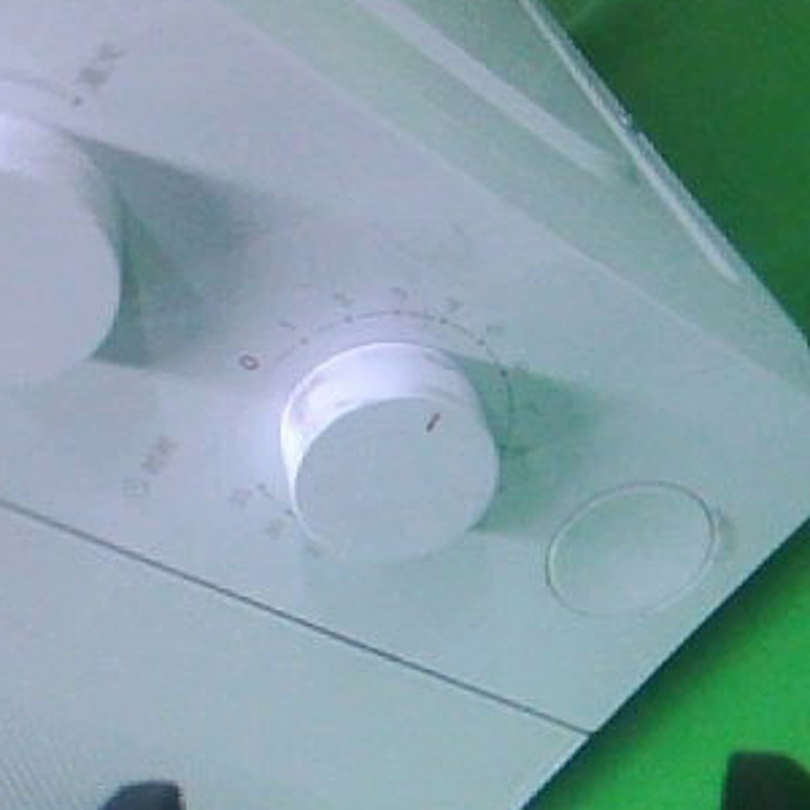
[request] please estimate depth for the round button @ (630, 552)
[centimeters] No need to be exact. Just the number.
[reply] 27
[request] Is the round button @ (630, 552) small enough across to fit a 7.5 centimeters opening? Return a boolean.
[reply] true
